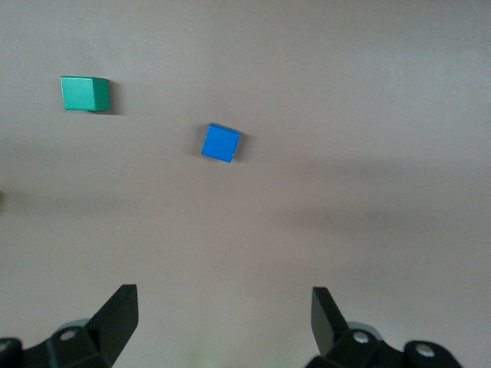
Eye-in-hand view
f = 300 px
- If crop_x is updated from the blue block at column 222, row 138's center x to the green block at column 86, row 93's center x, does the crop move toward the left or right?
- left
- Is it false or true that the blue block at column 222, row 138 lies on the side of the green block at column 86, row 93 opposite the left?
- true
